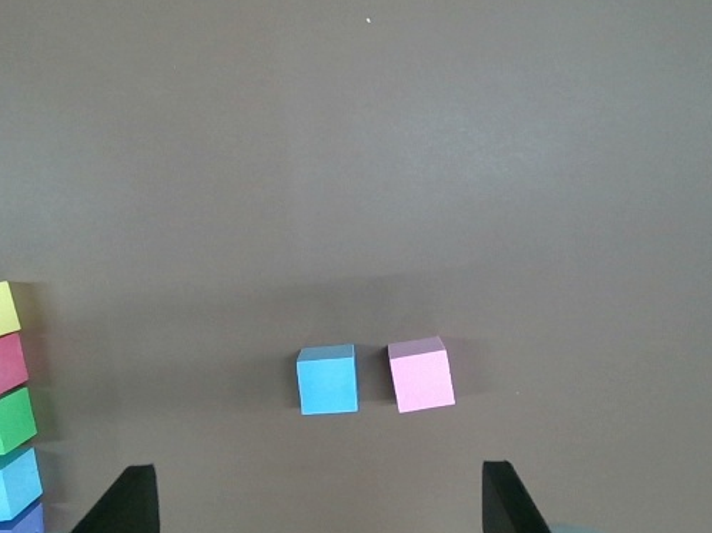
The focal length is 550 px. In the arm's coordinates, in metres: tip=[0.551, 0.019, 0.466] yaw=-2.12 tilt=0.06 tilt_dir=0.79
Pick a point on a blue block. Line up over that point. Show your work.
Blue block: pixel (327, 369)
Where the gripper would land: (368, 281)
Gap right in the image ≈ -0.043 m
Gap up in the image ≈ -0.087 m
Image right, in the arm's axes = (cos(yaw), sin(yaw)) = (cos(-2.12), sin(-2.12)) = (-0.522, -0.853)
Image up, in the arm's axes = (-sin(yaw), cos(yaw)) = (0.853, -0.522)
Move = gap right × image right + gap up × image up = -0.043 × (-0.522, -0.853) + (-0.087) × (0.853, -0.522) = (-0.052, 0.082) m
New position = tip + move = (0.551, 0.019) + (-0.052, 0.082) = (0.499, 0.101) m
Distance to move = √((-0.052)² + 0.082²) = 0.097 m
Lined up before the move (within 0.02 m)? 0.097 ≥ 0.02, so no
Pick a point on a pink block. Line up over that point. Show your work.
Pink block: pixel (421, 376)
Where the gripper would land: (368, 281)
Gap right in the image ≈ 0.057 m
Gap up in the image ≈ -0.095 m
Image right, in the arm's axes = (cos(yaw), sin(yaw)) = (cos(-2.12), sin(-2.12)) = (-0.522, -0.853)
Image up, in the arm's axes = (-sin(yaw), cos(yaw)) = (0.853, -0.522)
Move = gap right × image right + gap up × image up = 0.057 × (-0.522, -0.853) + (-0.095) × (0.853, -0.522) = (-0.111, 0.001) m
New position = tip + move = (0.551, 0.019) + (-0.111, 0.001) = (0.440, 0.020) m
Distance to move = √((-0.111)² + 0.001²) = 0.111 m
Lined up before the move (within 0.02 m)? 0.111 ≥ 0.02, so no
